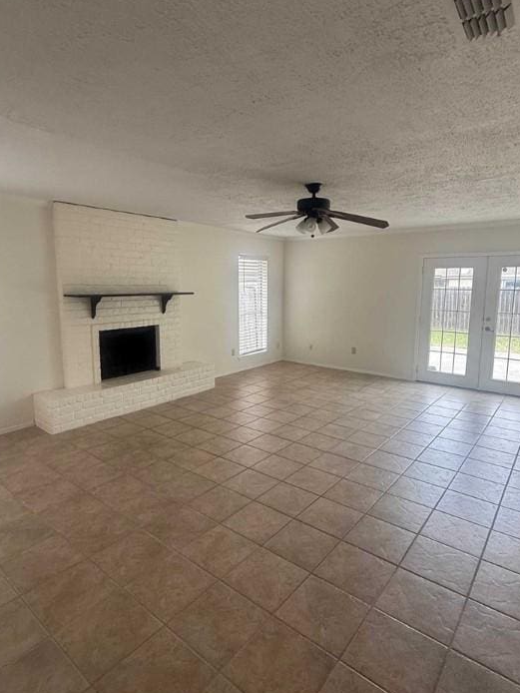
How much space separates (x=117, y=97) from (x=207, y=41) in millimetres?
663

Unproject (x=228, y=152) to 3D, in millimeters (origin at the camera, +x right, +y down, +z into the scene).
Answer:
(-214, -1309, 2591)

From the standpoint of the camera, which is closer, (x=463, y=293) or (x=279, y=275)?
(x=463, y=293)

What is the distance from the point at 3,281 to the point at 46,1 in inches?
139

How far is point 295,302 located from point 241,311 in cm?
140

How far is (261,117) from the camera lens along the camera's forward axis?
204cm

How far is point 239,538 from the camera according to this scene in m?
2.50

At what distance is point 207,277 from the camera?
624 centimetres

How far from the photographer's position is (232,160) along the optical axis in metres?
2.76

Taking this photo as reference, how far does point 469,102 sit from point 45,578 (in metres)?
3.33

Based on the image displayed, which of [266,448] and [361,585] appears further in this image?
[266,448]

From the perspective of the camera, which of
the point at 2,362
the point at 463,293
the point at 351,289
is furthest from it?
the point at 351,289

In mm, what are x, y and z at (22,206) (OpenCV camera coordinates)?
(-2531, -1499, 4131)

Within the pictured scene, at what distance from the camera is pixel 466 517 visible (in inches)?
107

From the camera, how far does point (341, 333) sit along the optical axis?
23.8 ft

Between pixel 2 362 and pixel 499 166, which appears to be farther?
pixel 2 362

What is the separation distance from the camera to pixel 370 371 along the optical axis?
6994mm

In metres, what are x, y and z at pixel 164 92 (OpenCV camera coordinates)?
(-0.44, -1.18, 1.79)

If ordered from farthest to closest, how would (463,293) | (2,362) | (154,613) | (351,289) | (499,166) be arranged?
1. (351,289)
2. (463,293)
3. (2,362)
4. (499,166)
5. (154,613)

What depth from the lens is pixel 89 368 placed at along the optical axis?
478 centimetres

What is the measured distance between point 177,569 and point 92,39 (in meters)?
2.54

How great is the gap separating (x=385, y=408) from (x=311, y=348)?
2.89 meters

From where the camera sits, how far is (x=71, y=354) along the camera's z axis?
4608 mm
